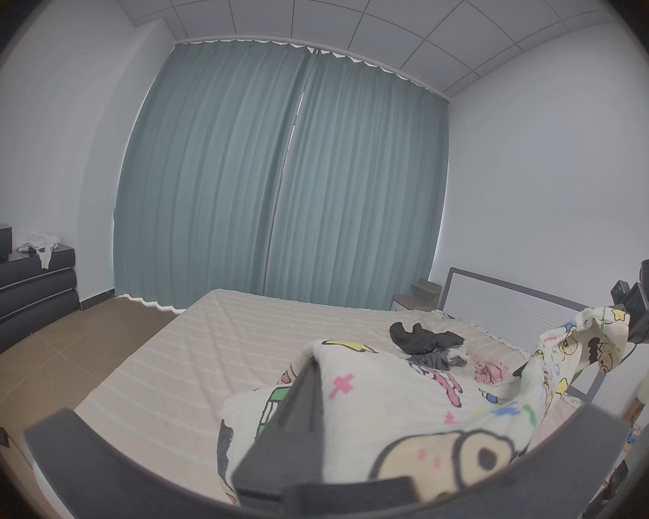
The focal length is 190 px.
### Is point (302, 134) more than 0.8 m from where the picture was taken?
Yes

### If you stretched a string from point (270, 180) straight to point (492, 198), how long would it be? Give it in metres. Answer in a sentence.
The real-world distance between point (270, 180) and point (492, 198) is approximately 1.87 m.

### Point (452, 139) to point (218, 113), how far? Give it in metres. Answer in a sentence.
Going straight from point (452, 139) to point (218, 113) covers 2.43 m.

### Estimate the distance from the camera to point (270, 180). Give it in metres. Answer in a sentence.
As far as I can tell, point (270, 180) is 1.47 m from the camera.

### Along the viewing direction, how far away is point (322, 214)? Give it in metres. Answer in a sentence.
As far as I can tell, point (322, 214) is 1.59 m from the camera.

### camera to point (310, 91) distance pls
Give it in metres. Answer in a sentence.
The estimated depth of point (310, 91) from the camera is 1.40 m.

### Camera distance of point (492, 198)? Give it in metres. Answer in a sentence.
The camera is separated from point (492, 198) by 1.19 m.

